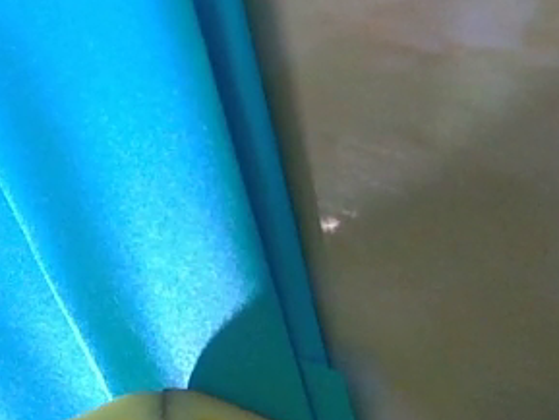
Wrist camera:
line length the spot at (58, 119) to the spot at (41, 268) (centimetres): 2.6
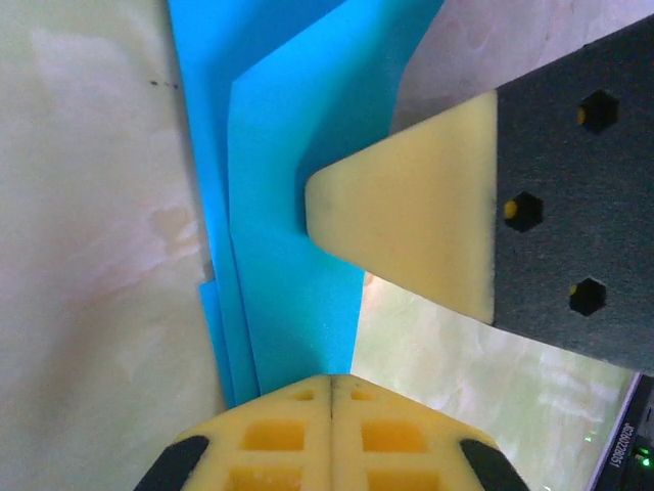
line length the spot at (148, 26) to the spot at (201, 363) (centimetres): 5.9
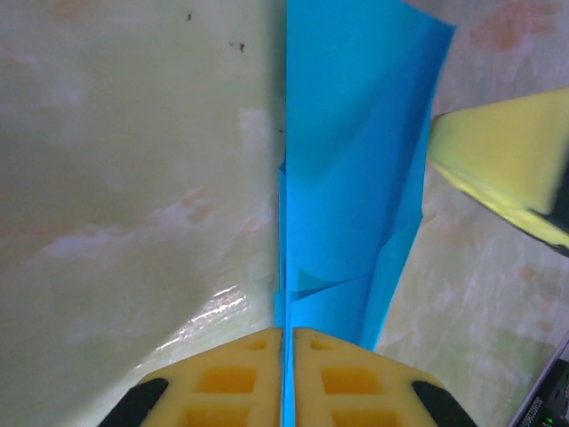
line length the spot at (291, 45) to the spot at (316, 60) (centimetres): 0.9
